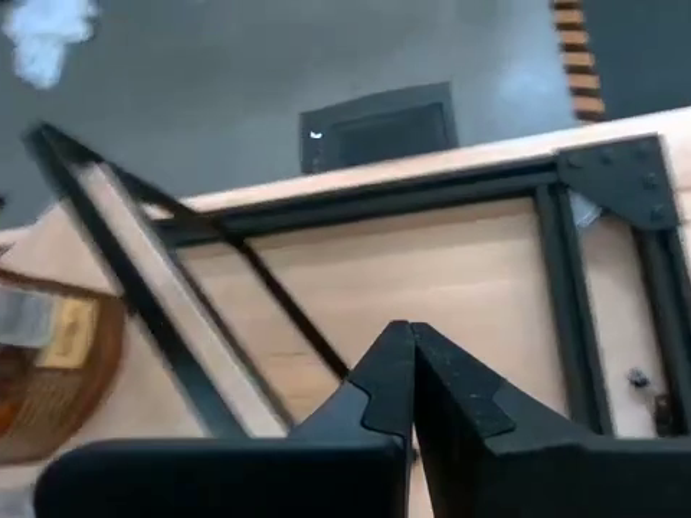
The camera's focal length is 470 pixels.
### What's the depth of point [439, 32] in this frame, in inches?
50.0

### Please identify which of point [282, 397] and point [454, 91] is nearest the camera.
point [282, 397]

### How much distance separates the camera from point [605, 72], in inches?
38.7

### What's the depth to point [490, 233], in inches?
12.2

### Check: point [537, 68] nearer than 30 inches to camera? Answer yes or no.
no

### Compute the norm of the vector from point [490, 233] to point [537, 68]. [inches]
41.1

### How far is it from point [439, 32] over to point [454, 91], in inches?
7.7

### Can you tell how far point [281, 141] is from the camera, in inches?
52.6

